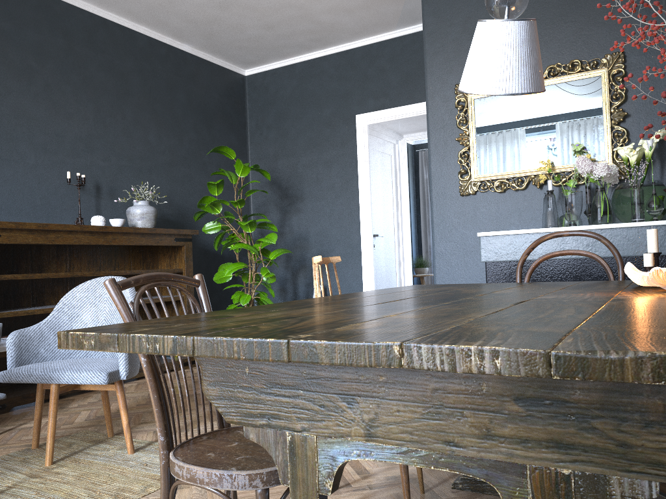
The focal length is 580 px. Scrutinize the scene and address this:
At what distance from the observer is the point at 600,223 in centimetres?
324

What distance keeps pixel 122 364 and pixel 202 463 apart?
142 cm

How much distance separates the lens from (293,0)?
15.5 ft

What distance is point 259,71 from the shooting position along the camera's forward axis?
6.25 meters

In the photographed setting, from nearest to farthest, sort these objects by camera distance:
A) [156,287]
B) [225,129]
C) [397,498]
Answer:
[156,287] < [397,498] < [225,129]

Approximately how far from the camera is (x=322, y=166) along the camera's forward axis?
19.3ft

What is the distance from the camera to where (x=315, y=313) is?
1137 millimetres

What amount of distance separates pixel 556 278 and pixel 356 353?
2695mm

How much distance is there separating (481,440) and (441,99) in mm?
3568

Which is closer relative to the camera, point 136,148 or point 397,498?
point 397,498

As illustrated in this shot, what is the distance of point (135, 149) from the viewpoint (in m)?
4.99

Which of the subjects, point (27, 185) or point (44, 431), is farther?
point (27, 185)

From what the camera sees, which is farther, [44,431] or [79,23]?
[79,23]

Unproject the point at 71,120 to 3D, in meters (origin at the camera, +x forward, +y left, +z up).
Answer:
(4.47, 2.03, 1.07)

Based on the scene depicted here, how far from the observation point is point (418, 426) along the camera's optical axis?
0.84m

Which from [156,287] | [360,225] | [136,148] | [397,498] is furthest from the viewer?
[360,225]

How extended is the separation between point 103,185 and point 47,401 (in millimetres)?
1787

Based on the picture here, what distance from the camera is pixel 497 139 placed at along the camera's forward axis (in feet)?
12.6

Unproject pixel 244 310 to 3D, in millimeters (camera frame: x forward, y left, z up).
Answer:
(1309, 202, -117)

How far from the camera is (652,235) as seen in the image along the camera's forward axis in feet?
5.81

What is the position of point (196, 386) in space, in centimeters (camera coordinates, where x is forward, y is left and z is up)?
(407, 96, -91)

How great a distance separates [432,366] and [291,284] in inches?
215

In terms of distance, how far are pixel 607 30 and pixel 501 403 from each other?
347 centimetres
